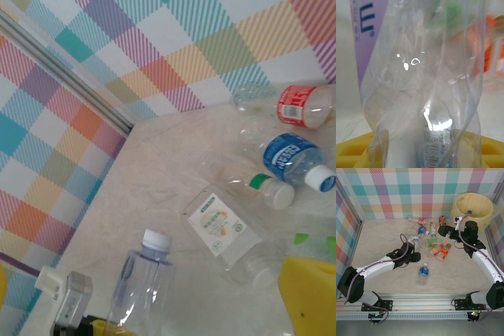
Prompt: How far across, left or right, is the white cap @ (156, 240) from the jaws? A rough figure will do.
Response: 20 mm right

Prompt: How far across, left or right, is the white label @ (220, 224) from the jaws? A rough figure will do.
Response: 118 mm right

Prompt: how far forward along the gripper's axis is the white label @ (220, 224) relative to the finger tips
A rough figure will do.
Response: 251 mm

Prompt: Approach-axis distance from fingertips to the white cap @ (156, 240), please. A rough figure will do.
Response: 176 mm

